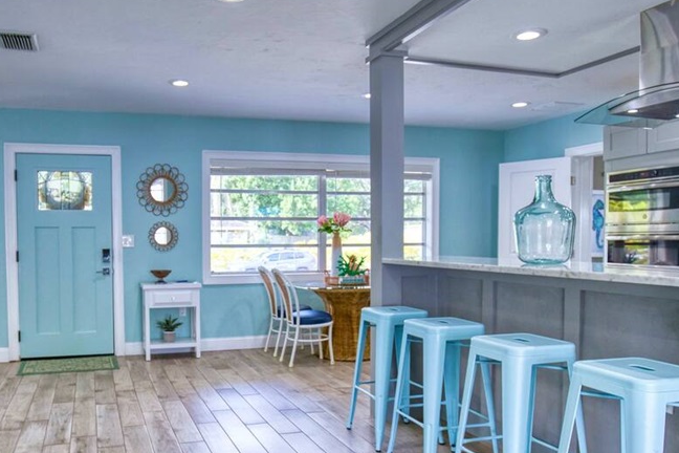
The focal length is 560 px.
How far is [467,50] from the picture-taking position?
4.05m

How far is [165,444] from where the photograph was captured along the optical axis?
9.79 feet

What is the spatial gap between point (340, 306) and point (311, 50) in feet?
8.12

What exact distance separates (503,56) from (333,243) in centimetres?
240

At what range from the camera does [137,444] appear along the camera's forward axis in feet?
9.70

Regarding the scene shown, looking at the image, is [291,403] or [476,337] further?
[291,403]

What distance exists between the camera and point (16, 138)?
477 centimetres

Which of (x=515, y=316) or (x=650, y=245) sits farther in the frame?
(x=650, y=245)

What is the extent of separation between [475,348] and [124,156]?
399 centimetres

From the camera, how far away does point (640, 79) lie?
305 centimetres

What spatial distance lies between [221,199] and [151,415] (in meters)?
2.75

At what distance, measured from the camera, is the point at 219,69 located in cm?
404

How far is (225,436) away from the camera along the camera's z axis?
315 centimetres

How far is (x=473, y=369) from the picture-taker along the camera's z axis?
2468mm

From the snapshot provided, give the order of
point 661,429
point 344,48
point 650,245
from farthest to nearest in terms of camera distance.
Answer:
point 650,245
point 344,48
point 661,429

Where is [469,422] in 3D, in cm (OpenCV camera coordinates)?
(71, 113, 334)

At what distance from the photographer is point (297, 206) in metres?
6.12

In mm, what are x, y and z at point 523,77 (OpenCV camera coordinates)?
(1365, -1150, 4782)

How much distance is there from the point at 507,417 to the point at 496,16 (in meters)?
2.25

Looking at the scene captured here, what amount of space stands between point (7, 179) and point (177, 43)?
8.22ft

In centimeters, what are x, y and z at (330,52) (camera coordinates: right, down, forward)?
(-10, -116, 386)

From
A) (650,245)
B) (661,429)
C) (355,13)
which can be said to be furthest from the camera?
(650,245)

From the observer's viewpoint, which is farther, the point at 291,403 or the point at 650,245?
the point at 650,245
